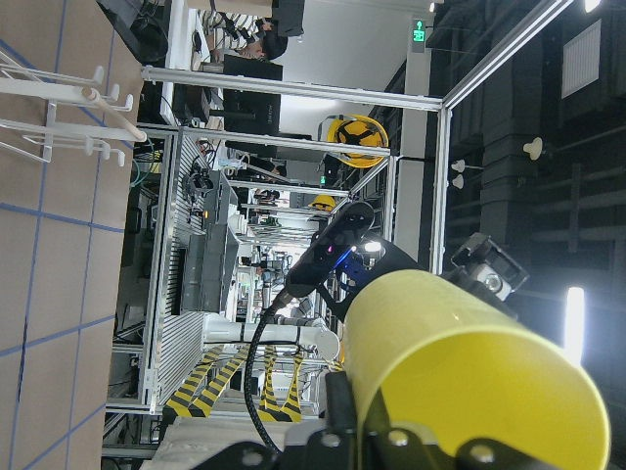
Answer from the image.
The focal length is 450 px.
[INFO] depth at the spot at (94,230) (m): 1.078
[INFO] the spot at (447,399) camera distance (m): 0.201
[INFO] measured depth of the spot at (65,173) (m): 0.910
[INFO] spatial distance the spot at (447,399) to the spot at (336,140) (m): 1.869
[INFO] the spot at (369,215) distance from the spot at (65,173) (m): 0.800
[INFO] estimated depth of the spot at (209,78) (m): 1.290
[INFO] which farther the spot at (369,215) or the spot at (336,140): spot at (336,140)
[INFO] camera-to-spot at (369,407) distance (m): 0.129
